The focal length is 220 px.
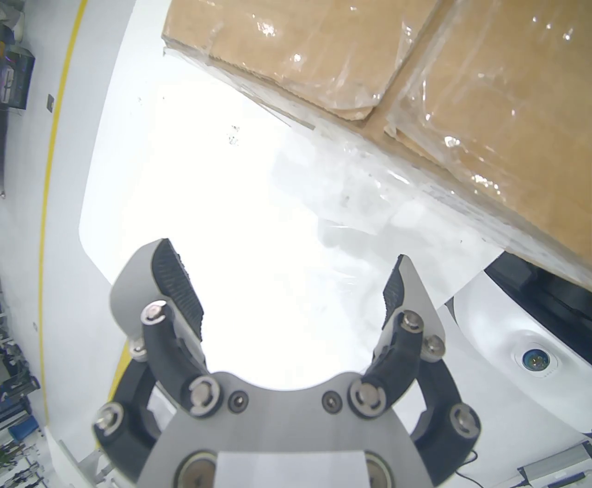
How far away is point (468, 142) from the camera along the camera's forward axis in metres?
0.063

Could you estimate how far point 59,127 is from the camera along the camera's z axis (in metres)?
1.486

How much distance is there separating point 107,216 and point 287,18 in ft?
1.614

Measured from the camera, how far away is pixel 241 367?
35.9 cm

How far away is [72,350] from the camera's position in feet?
6.936

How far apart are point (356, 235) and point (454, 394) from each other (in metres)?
0.188

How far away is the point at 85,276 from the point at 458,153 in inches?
92.74

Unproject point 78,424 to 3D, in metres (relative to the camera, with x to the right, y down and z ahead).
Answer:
(-2.786, 2.390, 2.604)

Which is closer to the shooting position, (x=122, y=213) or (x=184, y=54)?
(x=184, y=54)

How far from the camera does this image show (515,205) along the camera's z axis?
63 mm

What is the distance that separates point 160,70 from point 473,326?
0.766 metres

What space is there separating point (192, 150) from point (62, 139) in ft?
6.685

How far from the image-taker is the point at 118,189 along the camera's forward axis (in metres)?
0.390

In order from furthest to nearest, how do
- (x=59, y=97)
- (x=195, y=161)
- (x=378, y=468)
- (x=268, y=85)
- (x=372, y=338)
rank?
(x=59, y=97) → (x=195, y=161) → (x=372, y=338) → (x=268, y=85) → (x=378, y=468)

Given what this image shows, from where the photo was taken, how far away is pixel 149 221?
0.375m

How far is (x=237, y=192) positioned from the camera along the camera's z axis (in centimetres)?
29.8

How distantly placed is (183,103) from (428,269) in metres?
0.379

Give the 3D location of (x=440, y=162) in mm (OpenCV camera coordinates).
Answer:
(48, -26, 68)

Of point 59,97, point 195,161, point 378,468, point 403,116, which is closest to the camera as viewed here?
point 378,468

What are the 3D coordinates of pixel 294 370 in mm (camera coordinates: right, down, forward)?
(10, 182, 317)

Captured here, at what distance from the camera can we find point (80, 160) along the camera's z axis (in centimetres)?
144.2

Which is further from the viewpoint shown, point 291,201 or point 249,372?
point 249,372

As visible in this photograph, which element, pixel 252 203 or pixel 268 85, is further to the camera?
pixel 252 203
